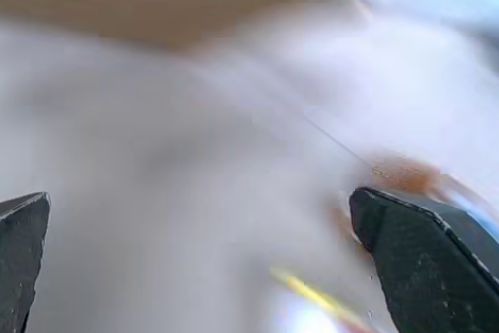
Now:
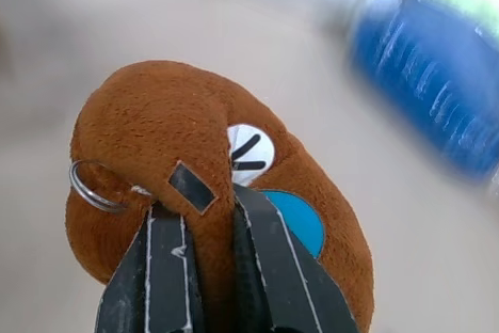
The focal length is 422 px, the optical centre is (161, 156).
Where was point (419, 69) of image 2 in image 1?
out of view
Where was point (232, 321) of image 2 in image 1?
on the gripper
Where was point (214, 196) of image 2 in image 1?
moved
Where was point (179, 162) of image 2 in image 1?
moved
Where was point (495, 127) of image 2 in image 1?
out of view
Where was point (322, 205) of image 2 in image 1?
moved
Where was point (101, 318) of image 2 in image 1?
on the gripper
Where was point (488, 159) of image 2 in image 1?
out of view
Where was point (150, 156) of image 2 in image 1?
moved
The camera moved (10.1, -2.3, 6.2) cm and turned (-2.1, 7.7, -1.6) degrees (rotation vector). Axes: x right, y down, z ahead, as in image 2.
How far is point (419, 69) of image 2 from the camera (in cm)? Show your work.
In image 1: out of view, so can't triangulate
Depth by eye ≈ 31.1 cm
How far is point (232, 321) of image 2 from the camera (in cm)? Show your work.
In image 1: it moves with the camera, so can't triangulate
Depth by eye ≈ 7.1 cm
